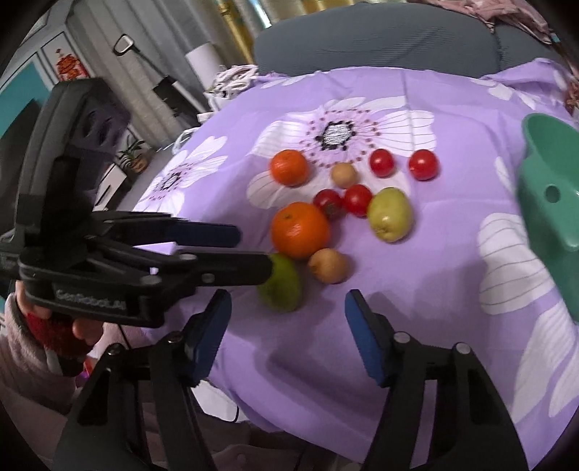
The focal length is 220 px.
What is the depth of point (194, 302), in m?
0.153
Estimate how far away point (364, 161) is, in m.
0.218
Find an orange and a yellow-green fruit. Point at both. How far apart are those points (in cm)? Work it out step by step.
Orange: pixel (300, 228), depth ≈ 15.3 cm
Yellow-green fruit: pixel (280, 291), depth ≈ 14.0 cm
Gap across the image ≈ 4.3 cm
Depth gap = 15.3 - 14.0 = 1.3 cm
Total distance = √(gap across the image² + depth gap²) = √(4.3² + 1.3²) = 4.5 cm
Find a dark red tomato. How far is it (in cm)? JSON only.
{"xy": [358, 196], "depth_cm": 17.1}
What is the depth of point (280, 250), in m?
0.165
